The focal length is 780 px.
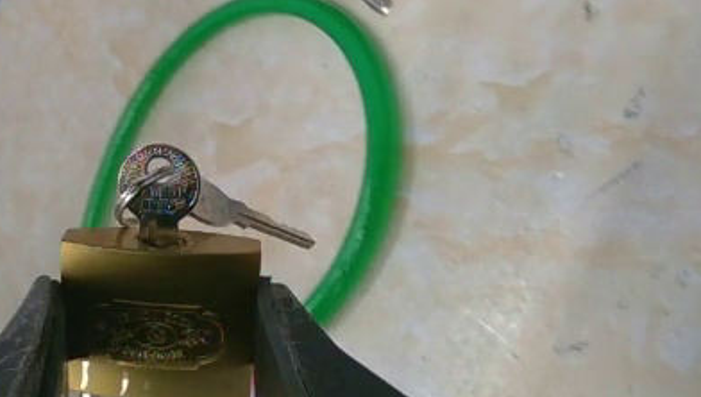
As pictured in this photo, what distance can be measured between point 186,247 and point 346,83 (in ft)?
0.72

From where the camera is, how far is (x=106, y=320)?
0.13 m

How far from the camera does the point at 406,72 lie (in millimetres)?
328

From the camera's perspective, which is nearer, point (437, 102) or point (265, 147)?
point (437, 102)

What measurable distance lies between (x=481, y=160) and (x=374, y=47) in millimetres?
74

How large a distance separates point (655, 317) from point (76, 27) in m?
0.40

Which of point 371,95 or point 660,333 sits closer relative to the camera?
point 660,333

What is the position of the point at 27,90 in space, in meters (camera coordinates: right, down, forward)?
(-0.234, -0.079, 0.530)

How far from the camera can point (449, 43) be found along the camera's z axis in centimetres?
31.8

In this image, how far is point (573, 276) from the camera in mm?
276

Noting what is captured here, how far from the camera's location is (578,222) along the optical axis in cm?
27.7

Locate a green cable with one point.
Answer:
[376,138]

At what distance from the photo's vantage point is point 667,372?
0.25 m

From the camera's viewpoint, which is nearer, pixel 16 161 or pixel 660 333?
pixel 660 333

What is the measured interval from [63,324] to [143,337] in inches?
1.23

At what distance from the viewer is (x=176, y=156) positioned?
0.461ft

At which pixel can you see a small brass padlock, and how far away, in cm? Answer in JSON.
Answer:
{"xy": [160, 328], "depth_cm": 11.1}

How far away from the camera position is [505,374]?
285 millimetres

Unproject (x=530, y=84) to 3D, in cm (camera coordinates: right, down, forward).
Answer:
(6.3, -4.1, 29.5)
